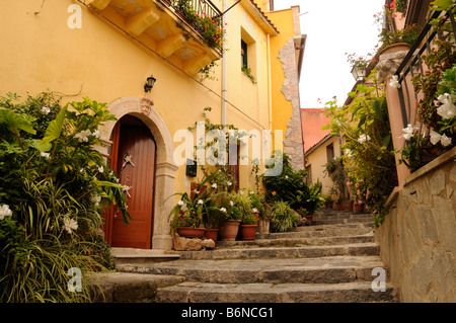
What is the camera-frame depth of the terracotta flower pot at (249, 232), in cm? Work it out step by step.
Edges: (240, 229), (257, 229)
Real size parallel to the image plane ≈ 32.3 cm
Size in pixels = 257 - 240 = 17 px
Focal length ≈ 340 px
Distance from the camera = focal length × real size / size in pixels = 340 × 32.3 / 17 = 646.0 cm
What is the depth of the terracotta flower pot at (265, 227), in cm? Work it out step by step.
Edges: (264, 219), (264, 233)
Real size parallel to the image plane ≈ 30.1 cm
Size in pixels = 233 - 219 = 14 px
Distance from the camera = focal length × real size / size in pixels = 340 × 30.1 / 14 = 731.0 cm
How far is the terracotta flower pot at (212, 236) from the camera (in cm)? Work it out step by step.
Edges: (214, 228), (214, 242)
Real size parallel to the image plane ≈ 24.1 cm
Size in pixels = 242 - 228 = 14 px
Distance from the camera = focal length × real size / size in pixels = 340 × 24.1 / 14 = 585.3 cm
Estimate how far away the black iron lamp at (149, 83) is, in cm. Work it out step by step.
Edges: (153, 76), (145, 92)
Real size parallel to the image plane ≈ 29.8 cm
Size in pixels = √((153 - 145)² + (92 - 76)²) = 18 px
Distance from the camera = focal length × real size / size in pixels = 340 × 29.8 / 18 = 562.9 cm
